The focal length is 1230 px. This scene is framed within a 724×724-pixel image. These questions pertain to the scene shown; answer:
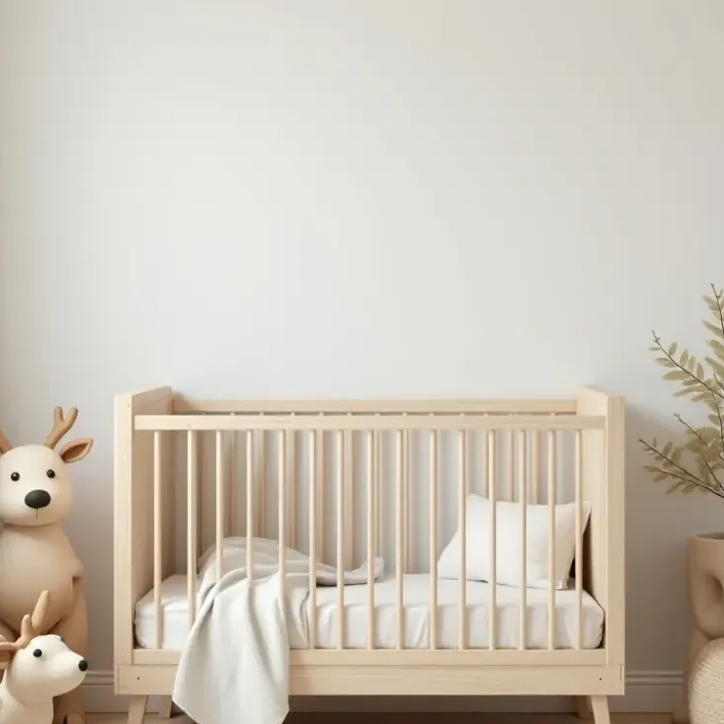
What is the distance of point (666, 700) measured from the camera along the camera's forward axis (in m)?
3.38

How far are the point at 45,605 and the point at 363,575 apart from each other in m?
0.83

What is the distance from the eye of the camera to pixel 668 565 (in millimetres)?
3404

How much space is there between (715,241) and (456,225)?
72 cm

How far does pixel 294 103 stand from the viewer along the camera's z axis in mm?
3440

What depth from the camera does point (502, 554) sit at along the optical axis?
3.12 metres

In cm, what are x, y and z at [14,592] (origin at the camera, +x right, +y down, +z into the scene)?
(-86, 57, 309)

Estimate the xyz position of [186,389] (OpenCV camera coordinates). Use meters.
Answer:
(-0.49, 0.08, 3.46)

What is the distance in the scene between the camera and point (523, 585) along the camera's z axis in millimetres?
2803

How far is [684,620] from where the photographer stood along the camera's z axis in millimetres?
3409

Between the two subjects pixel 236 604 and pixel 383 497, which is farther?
pixel 383 497

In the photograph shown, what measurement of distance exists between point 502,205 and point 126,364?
1.14m

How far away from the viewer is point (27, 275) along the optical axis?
3462 mm

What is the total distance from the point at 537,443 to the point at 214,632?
1.06 metres

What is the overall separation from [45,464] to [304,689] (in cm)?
88

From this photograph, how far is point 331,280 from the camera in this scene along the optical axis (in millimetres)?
3444

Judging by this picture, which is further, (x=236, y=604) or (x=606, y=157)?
(x=606, y=157)

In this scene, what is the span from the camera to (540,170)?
11.2ft

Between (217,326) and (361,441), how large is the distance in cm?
52

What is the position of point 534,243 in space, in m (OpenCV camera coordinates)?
(0.48, -0.33, 3.42)

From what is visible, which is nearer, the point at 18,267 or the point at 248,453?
the point at 248,453
